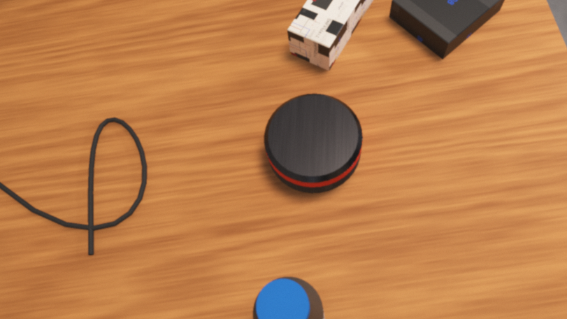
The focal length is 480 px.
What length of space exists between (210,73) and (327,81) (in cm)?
11.8

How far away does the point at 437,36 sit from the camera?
45.1cm

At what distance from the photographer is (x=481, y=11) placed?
1.494 feet

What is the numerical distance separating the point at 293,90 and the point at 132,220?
7.58 inches

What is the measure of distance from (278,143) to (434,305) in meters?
0.183

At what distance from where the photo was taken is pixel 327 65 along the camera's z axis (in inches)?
18.41

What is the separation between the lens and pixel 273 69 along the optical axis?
48.2 cm

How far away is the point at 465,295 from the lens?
38.2 centimetres

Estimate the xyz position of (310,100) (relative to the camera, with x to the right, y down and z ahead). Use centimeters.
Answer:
(2.4, -5.2, 42.4)

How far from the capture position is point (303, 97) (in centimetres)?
42.6

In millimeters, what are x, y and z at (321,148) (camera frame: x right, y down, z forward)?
(32, -9, 405)

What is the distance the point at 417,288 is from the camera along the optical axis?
0.388 meters

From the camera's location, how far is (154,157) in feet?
1.495

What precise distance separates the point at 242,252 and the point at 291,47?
0.668 feet

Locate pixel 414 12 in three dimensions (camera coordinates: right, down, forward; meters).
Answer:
(0.125, -0.140, 0.462)

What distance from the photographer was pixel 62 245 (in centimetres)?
42.9

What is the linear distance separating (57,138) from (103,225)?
0.357ft

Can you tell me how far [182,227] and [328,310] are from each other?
145mm
